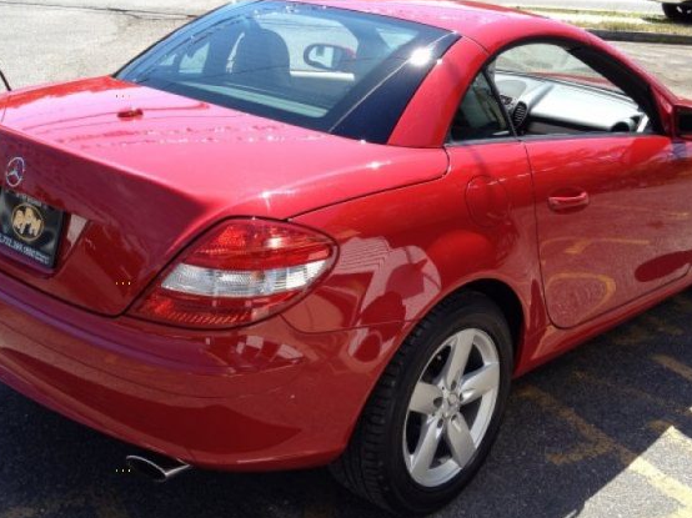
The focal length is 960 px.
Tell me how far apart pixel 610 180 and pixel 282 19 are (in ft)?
4.59

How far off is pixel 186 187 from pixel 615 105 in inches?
98.0

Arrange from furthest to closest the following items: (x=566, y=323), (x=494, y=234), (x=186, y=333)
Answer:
(x=566, y=323)
(x=494, y=234)
(x=186, y=333)

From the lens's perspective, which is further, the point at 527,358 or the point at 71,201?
the point at 527,358

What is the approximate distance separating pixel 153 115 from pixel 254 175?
599mm

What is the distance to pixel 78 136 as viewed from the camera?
9.14 feet

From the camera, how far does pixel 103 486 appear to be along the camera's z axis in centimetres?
307

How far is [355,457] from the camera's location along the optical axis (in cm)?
280

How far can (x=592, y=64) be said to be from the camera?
3.87 m

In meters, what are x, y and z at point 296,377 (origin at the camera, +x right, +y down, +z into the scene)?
(-0.13, 0.31, 2.51)

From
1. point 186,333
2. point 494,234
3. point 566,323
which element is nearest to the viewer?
point 186,333

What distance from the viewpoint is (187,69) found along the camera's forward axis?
3.54 meters

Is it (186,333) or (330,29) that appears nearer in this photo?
(186,333)

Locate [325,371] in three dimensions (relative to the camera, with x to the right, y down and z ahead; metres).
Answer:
(-0.05, 0.30, 2.55)

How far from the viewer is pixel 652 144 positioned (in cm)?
388

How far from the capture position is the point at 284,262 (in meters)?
2.46

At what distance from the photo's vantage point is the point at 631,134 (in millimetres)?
3832

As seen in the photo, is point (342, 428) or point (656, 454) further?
point (656, 454)

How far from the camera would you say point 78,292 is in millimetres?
2604

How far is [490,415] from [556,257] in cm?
60

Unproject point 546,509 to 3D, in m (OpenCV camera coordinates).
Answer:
(0.65, 0.81, 3.12)

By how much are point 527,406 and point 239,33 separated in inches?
72.6

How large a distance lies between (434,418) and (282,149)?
950mm
